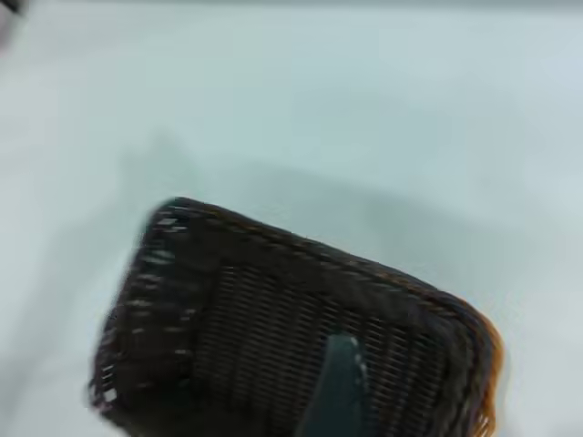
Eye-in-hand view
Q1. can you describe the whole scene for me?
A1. a dark woven basket with an open top sits on a plain, pale surface, with a bit of orange-brown along its right side. a dark, blurry finger-like shape, probably part of the gripper, pokes in from the bottom edge. the whole shot is a bit out of focus.

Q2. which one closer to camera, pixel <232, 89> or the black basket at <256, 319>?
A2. black basket at <256, 319>

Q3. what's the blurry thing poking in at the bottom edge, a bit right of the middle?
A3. a dark finger-like shape, probably the gripper's

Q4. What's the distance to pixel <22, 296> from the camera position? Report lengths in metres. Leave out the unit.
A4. 0.712

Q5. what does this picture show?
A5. it's a blurry close-up of a dark basket on a pale surface.

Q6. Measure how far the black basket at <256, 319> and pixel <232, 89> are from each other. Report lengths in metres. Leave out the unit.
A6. 0.289

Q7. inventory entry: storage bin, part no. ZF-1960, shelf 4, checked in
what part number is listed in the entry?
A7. the part number listed is ZF-1960.

